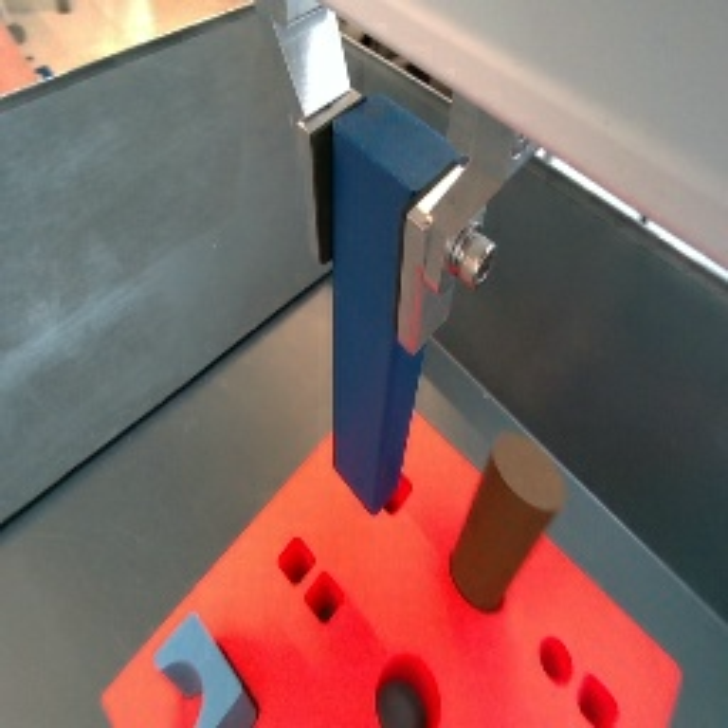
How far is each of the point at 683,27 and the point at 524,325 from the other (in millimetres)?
326

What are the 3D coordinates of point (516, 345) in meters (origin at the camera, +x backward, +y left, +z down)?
(-0.374, -0.135, -0.012)

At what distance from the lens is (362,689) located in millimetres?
242

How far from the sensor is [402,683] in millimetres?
276

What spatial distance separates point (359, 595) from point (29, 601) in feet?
0.763

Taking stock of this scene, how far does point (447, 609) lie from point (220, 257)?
29.7 centimetres

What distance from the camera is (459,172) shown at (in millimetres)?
116

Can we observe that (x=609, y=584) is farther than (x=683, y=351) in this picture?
Yes

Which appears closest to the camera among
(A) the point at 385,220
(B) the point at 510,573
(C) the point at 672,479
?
(A) the point at 385,220

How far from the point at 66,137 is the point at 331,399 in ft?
0.885

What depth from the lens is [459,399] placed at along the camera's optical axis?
0.400 metres

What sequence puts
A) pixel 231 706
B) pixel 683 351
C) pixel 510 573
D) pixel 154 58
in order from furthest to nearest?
pixel 154 58 → pixel 683 351 → pixel 510 573 → pixel 231 706

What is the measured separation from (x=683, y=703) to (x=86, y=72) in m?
0.568

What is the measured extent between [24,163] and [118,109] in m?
0.079

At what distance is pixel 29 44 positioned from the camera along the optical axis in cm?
195.0

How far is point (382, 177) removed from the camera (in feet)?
0.396

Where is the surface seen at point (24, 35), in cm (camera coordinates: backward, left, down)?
(-198.8, 149.5, -111.2)

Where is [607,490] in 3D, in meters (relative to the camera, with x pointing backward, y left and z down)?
(-0.350, -0.200, 0.076)

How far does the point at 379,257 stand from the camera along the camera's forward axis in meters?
0.136

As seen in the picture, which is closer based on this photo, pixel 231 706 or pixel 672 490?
pixel 231 706

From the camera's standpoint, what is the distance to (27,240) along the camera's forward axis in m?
0.339

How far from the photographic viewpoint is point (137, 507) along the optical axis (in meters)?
0.340
